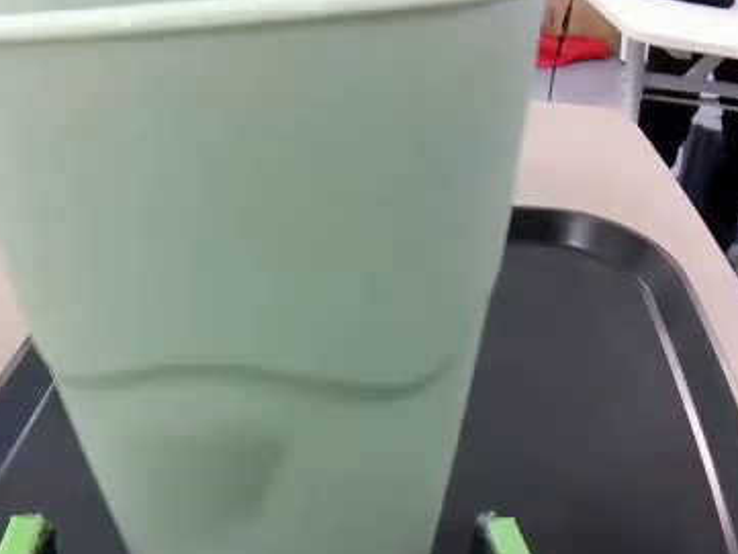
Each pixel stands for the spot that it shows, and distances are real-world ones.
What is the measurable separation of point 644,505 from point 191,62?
202 millimetres

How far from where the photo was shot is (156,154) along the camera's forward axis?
2.89 inches

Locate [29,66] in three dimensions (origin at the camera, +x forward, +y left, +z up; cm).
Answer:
(6.9, 3.5, 2.3)

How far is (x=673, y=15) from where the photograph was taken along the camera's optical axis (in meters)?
0.932

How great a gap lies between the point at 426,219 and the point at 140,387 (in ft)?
0.144

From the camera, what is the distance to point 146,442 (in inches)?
4.05

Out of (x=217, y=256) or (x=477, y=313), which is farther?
(x=477, y=313)

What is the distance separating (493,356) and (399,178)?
8.09 inches

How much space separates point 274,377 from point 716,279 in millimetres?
305

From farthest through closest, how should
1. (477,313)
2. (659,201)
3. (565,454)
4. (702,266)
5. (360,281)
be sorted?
(659,201)
(702,266)
(565,454)
(477,313)
(360,281)

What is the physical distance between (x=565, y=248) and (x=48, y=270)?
29.6 centimetres

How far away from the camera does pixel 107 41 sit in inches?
2.61

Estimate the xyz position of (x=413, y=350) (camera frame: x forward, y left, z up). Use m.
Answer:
(0.101, -0.006, -0.010)

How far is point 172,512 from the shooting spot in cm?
11.3

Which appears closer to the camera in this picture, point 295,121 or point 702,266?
point 295,121

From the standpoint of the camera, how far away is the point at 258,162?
0.075 m

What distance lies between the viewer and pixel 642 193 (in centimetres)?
41.6

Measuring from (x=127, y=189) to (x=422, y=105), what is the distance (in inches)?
1.30

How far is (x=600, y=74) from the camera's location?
3.514 metres

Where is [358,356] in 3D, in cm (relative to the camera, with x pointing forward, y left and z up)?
(9.6, 0.1, -1.0)

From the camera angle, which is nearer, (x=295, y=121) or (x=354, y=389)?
(x=295, y=121)

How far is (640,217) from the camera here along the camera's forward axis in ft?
1.273

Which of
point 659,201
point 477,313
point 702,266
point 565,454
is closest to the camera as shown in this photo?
point 477,313
